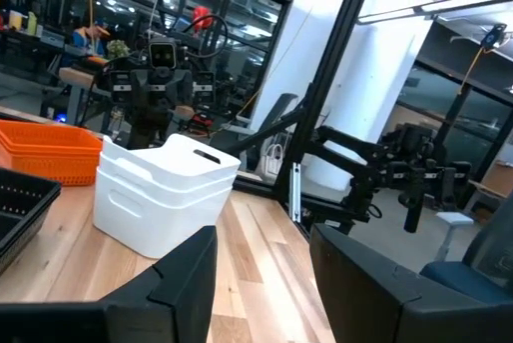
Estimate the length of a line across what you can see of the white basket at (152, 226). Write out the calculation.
True size ≈ 16.0 cm
Opposite edges: (94, 209), (206, 225)
Size in pixels = √((206 - 94)² + (225 - 209)²) = 113 px
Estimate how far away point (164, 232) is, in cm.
41.0
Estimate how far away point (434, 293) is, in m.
0.061
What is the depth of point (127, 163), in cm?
40.2
